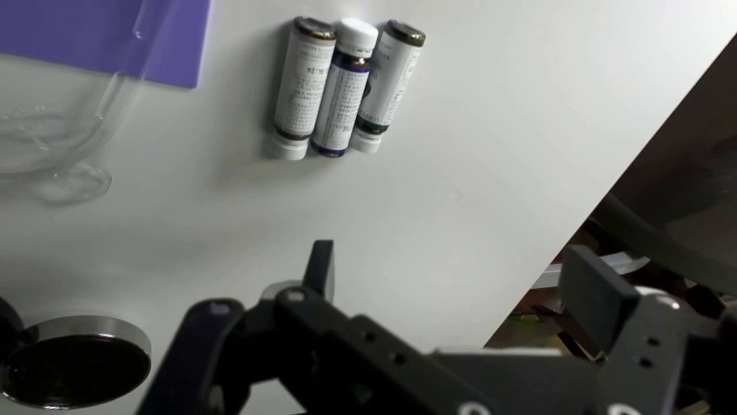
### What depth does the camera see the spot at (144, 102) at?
approx. 22.8 centimeters

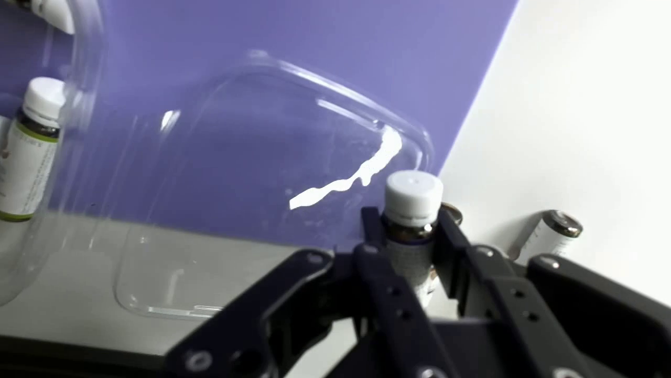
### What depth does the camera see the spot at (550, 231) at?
approx. 26.1 centimeters

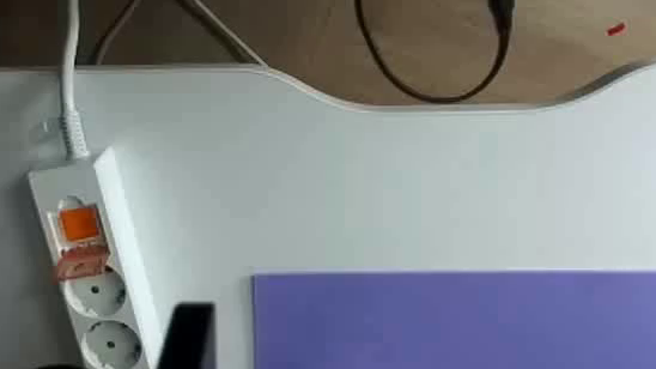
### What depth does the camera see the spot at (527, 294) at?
approx. 60.9 centimeters

